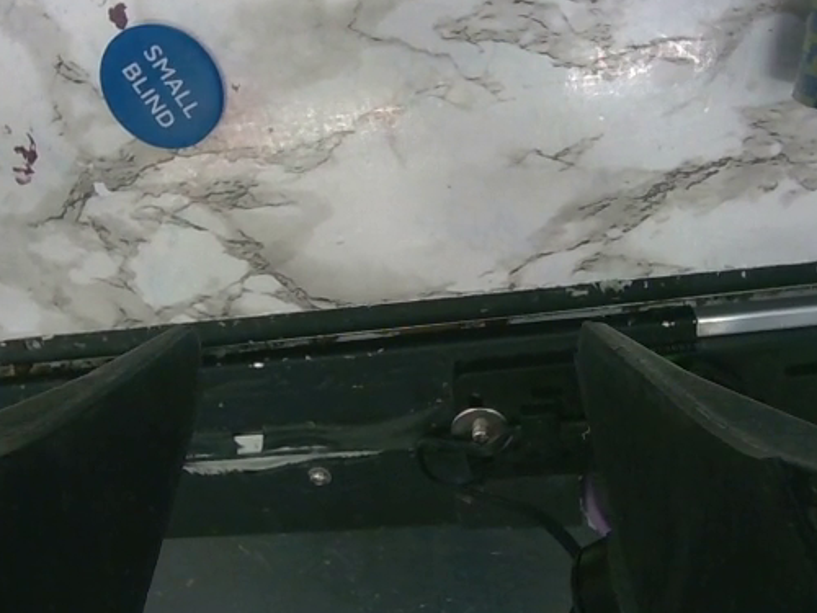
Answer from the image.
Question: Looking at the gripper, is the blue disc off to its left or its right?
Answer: Left, as far as I can tell.

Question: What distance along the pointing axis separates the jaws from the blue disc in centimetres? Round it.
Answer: Roughly 13 centimeters ahead of the tips.

